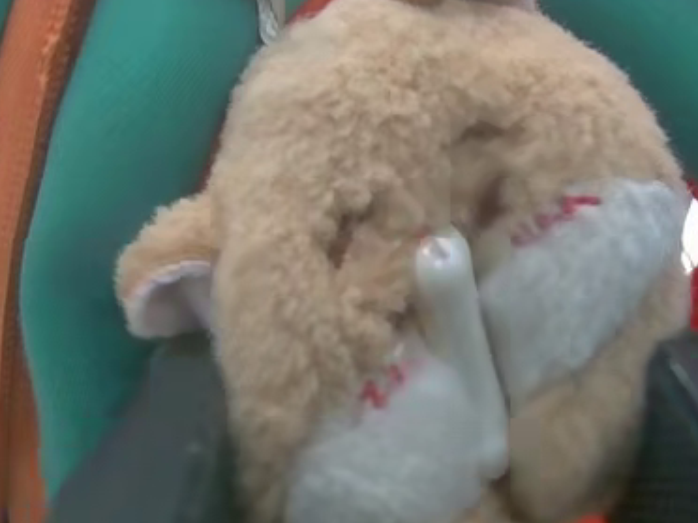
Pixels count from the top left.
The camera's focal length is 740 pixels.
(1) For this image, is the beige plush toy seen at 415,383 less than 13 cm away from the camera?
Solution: Yep.
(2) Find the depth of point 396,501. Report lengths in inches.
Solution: It's 2.8 in away.
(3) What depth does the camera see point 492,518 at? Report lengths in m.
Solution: Estimated at 0.075 m.
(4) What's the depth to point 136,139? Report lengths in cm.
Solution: 8.7 cm.
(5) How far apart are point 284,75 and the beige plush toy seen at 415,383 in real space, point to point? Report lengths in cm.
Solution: Around 3.6 cm.
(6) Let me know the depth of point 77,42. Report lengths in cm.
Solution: Point 77,42 sits about 9.0 cm away.
